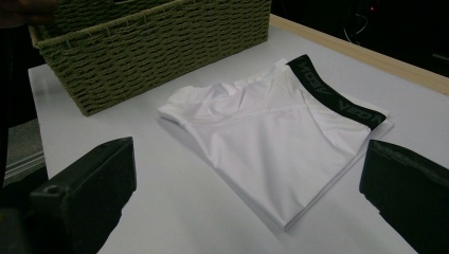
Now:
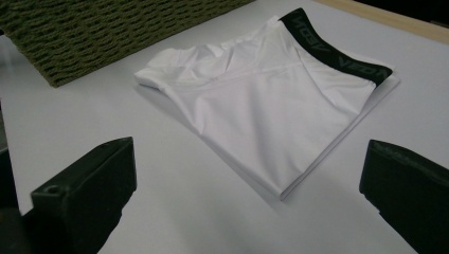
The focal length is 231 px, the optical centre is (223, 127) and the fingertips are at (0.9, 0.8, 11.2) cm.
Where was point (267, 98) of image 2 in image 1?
[274, 137]
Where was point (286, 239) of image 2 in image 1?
out of view
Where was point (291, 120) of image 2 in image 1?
[295, 158]
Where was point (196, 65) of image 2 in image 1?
[212, 102]
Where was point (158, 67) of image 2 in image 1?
[178, 103]
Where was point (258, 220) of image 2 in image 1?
[265, 248]
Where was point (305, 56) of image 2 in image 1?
[309, 98]
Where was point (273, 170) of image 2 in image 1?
[279, 204]
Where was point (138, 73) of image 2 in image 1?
[161, 108]
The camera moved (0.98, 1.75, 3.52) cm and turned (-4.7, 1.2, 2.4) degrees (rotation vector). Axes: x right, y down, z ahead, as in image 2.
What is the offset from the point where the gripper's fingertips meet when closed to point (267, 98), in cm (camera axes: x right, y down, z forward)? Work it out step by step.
In image 1: (274, 137)
Lens distortion: small
Without the rotation = (274, 137) rotated by (4.7, -1.2, -2.4) degrees = (269, 116)
Disparity in y = 116 - 98 = 18 px
Pixels from centre = 116 - 127 = -11 px
Depth = (focal length × move down - pixels from centre × move ahead) / disparity = (231 × 1.75 - (-11) × 3.52) / 18 = (404.25 - (-38.72)) / 18 = 442.97 / 18 = 24.6 cm
Right of the camera = (x - centre x) × depth / focal length = (267 - 223) × 24.6 / 231 = 4.7 cm
Down from the camera = (y - centre y) × depth / focal length = (98 - 127) × 24.6 / 231 = -3.1 cm
Offset = (right, down, depth) - fingertips = (4.7, -3.1, 24.6) - (0.9, 0.8, 11.2) = (3.8, -3.9, 13.4) cm
Between the fingers? no
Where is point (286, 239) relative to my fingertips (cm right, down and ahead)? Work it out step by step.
In image 1: out of view, so can't triangulate
Estimated depth ≈ 16.1 cm
Right of the camera = (x - centre x) × depth / focal length = (286 - 223) × 16.1 / 231 = 4.4 cm
Down from the camera = (y - centre y) × depth / focal length = (239 - 127) × 16.1 / 231 = 7.8 cm
Offset = (right, down, depth) - fingertips = (4.4, 7.8, 16.1) - (0.9, 0.8, 11.2) = (3.5, 7.0, 4.9) cm
Between the fingers? no
